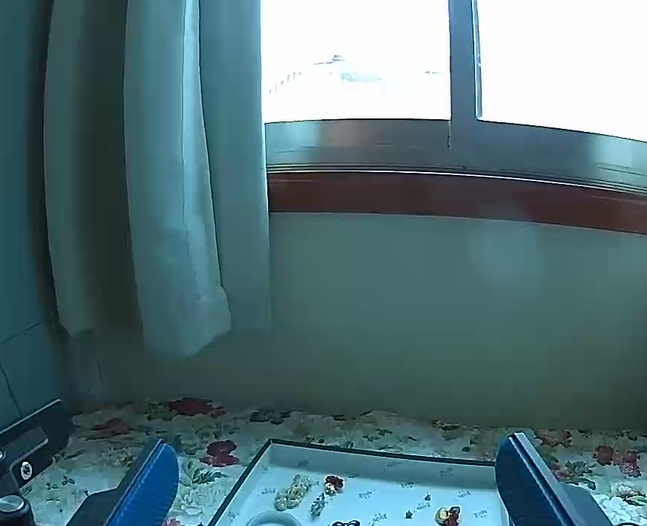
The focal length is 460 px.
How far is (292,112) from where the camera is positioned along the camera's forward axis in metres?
0.913

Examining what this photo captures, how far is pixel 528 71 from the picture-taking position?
77.3cm

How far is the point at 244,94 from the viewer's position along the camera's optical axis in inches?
26.49

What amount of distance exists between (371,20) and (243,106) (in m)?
0.356

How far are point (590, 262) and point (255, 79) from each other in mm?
629

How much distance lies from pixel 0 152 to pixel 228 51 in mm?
482

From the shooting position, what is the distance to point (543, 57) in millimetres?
759

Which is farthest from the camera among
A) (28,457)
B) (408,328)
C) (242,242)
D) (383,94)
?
(383,94)

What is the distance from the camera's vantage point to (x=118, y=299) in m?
0.804

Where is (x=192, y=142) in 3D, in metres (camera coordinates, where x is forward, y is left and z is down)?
(0.635, 0.190, -0.179)

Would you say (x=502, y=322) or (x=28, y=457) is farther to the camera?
(x=502, y=322)

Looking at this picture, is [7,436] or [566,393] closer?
[7,436]

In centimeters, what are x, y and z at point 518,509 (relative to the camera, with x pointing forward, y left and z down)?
(9.4, -4.9, 6.0)

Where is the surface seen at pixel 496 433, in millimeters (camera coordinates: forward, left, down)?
(681, -287, 276)

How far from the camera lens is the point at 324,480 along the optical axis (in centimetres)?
55.7

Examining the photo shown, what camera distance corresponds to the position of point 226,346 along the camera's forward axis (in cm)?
83.3

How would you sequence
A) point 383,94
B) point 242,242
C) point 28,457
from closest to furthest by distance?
1. point 28,457
2. point 242,242
3. point 383,94

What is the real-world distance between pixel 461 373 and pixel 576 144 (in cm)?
49.2

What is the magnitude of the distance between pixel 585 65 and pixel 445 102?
0.305 metres

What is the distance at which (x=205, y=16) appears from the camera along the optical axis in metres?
0.636

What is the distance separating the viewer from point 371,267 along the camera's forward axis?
2.544 ft

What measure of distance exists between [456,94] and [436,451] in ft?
2.046

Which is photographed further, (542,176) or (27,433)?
(542,176)
